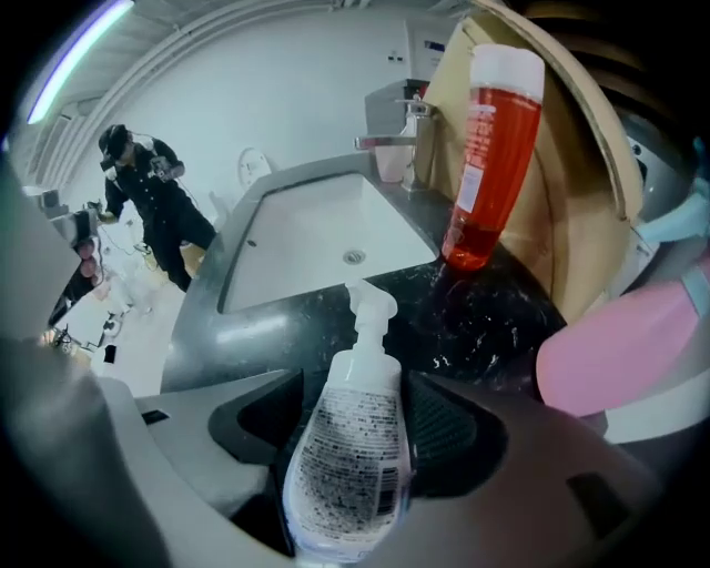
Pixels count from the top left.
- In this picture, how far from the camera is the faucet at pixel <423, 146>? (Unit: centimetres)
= 24.7
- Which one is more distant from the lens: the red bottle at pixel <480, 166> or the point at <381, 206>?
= point at <381, 206>
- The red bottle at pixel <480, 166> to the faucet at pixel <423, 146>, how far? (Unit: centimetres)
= 22.5
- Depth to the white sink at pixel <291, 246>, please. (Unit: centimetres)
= 28.7
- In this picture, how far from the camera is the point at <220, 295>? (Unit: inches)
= 7.7
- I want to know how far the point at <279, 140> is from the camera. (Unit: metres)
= 1.510
